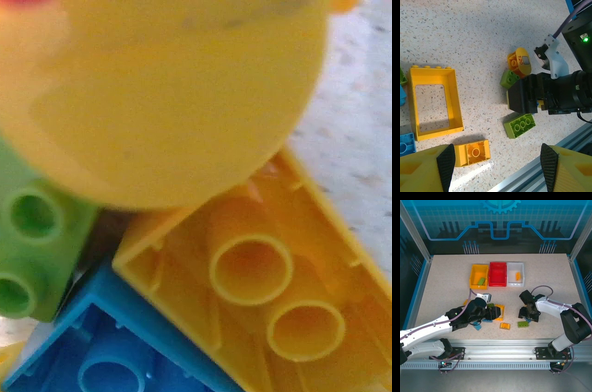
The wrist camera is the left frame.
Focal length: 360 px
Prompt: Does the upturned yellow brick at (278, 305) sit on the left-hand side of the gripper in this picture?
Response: no

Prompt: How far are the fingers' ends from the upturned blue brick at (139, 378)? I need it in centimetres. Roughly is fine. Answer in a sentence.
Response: Measured from the fingertips, the upturned blue brick at (139, 378) is 3 cm away.

